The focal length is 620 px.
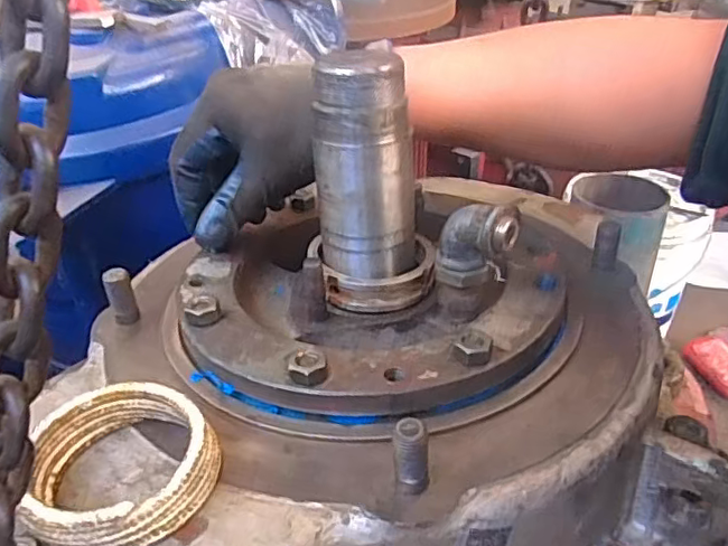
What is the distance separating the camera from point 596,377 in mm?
337

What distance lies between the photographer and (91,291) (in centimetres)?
64.7

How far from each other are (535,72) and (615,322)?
0.16m

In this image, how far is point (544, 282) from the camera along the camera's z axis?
377 mm

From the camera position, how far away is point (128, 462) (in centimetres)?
30.7

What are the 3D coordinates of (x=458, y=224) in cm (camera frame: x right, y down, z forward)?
(5.3, -2.7, 35.0)

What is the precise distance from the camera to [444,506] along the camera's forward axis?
0.898 ft

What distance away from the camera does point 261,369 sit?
328mm

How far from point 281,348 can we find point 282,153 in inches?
5.14

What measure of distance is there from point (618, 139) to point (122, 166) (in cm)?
43.6

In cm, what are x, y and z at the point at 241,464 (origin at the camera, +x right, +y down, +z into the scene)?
(-5.9, 9.3, 30.1)

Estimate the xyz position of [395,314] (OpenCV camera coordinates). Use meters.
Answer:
(0.020, 0.026, 0.380)

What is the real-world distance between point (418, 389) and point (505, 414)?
0.160 ft

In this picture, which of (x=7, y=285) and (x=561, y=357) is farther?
(x=561, y=357)

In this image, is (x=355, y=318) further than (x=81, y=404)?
Yes

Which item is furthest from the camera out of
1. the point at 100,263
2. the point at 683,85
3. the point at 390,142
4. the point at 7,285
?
the point at 100,263

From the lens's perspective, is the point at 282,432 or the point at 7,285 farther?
the point at 282,432

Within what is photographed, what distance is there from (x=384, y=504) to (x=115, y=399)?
0.483ft

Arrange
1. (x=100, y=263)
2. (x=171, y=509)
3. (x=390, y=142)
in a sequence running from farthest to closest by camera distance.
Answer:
1. (x=100, y=263)
2. (x=390, y=142)
3. (x=171, y=509)

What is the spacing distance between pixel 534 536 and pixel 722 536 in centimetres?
10.4

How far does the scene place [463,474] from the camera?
287 millimetres

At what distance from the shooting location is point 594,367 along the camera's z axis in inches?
13.51

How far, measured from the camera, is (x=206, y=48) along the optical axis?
2.099 ft
